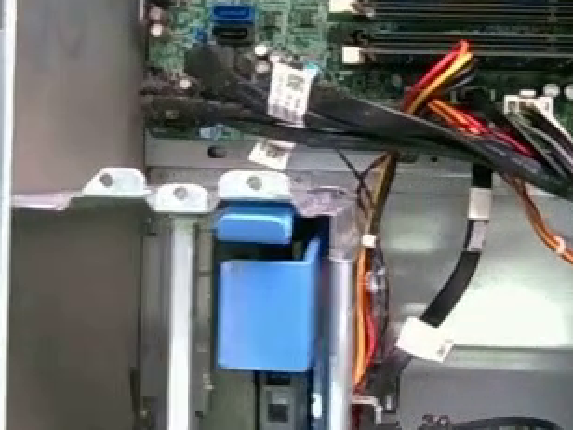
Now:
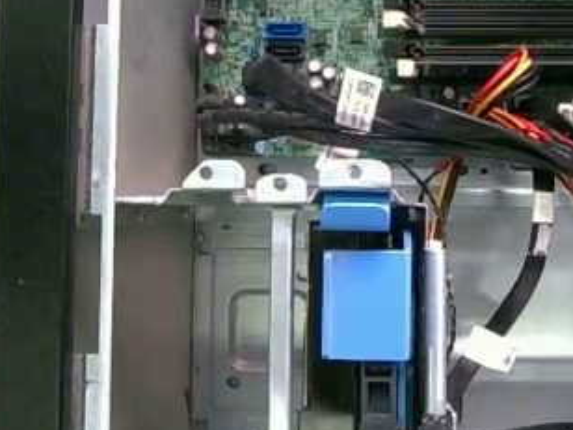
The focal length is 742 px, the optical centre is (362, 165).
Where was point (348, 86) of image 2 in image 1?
[279, 80]
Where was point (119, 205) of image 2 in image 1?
[18, 211]
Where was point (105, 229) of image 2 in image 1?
out of view
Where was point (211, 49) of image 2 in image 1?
[156, 31]
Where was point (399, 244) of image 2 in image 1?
[301, 255]
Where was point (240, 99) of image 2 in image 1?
[186, 83]
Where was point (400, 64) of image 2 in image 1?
[346, 51]
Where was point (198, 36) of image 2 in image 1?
[143, 17]
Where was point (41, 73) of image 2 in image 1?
out of view
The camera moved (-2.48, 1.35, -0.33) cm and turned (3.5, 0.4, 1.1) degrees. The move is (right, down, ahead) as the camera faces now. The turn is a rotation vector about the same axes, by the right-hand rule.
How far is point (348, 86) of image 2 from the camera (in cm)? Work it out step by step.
In image 1: (279, 80)
Lens distortion: small
Corrected for the turn = (279, 80) rotated by (-3.5, -0.4, -1.1) degrees = (273, 127)
Parallax in x = 273 - 348 = -75 px
Pixels from centre = 273 - 362 = -89 px
Depth = (focal length * move right - pixels from centre * move ahead) / parallax = (742 * (-2.48) - (-89) * (-0.33)) / (-75) = (-1840.16 - 29.37) / (-75) = -1869.53 / (-75) = 24.9 cm
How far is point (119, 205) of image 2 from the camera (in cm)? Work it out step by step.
In image 1: (18, 211)
Lens distortion: small
Corrected for the turn = (18, 211) rotated by (-3.5, -0.4, -1.1) degrees = (11, 264)
Parallax in x = 11 - 119 = -108 px
Pixels from centre = 11 - 362 = -351 px
Depth = (focal length * move right - pixels from centre * move ahead) / parallax = (742 * (-2.48) - (-351) * (-0.33)) / (-108) = (-1840.16 - 115.83) / (-108) = -1955.99 / (-108) = 18.1 cm
